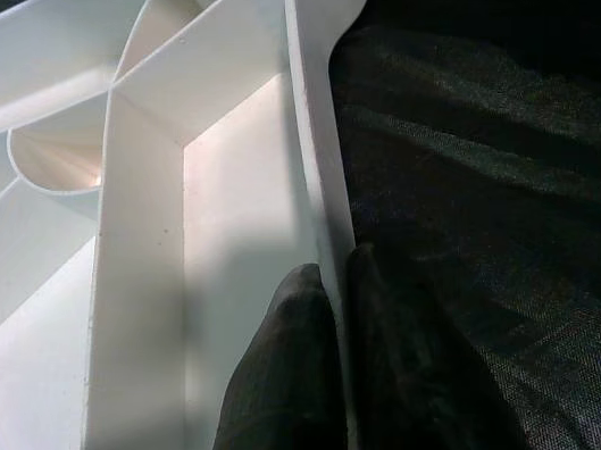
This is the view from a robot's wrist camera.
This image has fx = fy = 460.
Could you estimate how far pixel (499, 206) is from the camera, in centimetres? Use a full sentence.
In this image, the depth of pixel (499, 206) is roughly 10.6 centimeters.

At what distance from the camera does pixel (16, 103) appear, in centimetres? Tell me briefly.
The camera's distance to pixel (16, 103) comes out to 21.2 centimeters.

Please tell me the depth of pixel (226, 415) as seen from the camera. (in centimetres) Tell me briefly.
Pixel (226, 415) sits 6.6 centimeters from the camera.

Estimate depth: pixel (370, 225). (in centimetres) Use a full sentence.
From the viewpoint of this photo, pixel (370, 225) is 12.6 centimeters away.

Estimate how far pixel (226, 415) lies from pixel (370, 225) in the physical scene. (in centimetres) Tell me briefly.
Between pixel (370, 225) and pixel (226, 415), the distance is 7.3 centimeters.

